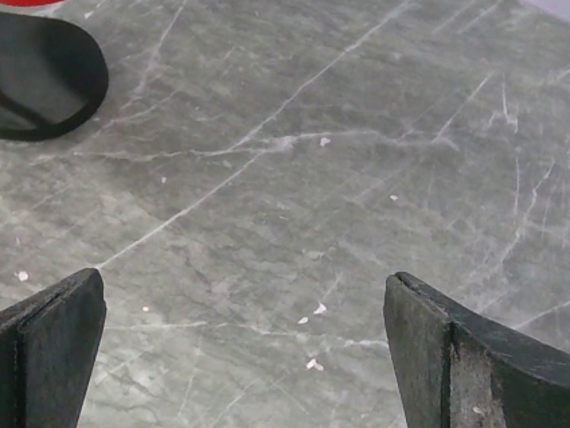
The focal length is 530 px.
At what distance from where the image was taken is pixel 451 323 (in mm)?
104

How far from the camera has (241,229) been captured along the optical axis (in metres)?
0.423

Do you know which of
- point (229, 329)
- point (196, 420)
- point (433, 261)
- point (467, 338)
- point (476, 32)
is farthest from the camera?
point (476, 32)

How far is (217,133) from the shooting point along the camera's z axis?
45.6 cm

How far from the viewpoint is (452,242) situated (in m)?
0.432

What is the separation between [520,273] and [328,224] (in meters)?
0.158

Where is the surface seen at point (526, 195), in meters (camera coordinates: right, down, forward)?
(0.205, -0.015, 0.456)

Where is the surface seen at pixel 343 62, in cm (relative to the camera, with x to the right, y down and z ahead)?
(5.4, -14.1, 49.7)

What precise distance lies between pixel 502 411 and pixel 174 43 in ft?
1.543

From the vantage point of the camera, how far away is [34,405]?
0.100m

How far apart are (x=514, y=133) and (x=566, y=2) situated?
0.160 meters

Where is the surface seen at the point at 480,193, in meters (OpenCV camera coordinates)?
(0.165, -0.018, 0.453)

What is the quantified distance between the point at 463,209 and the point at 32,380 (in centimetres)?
40.0

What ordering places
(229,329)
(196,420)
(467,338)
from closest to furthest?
(467,338) < (196,420) < (229,329)

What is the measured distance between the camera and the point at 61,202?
0.419m

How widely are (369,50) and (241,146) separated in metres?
0.160

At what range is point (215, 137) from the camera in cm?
45.4

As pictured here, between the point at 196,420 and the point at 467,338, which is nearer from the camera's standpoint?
the point at 467,338

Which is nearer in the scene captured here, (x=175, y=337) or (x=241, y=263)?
(x=175, y=337)

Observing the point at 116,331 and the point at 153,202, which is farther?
the point at 153,202

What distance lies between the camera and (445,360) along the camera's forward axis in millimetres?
106

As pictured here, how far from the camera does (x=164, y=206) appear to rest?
0.425m

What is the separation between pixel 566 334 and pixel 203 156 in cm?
31.9
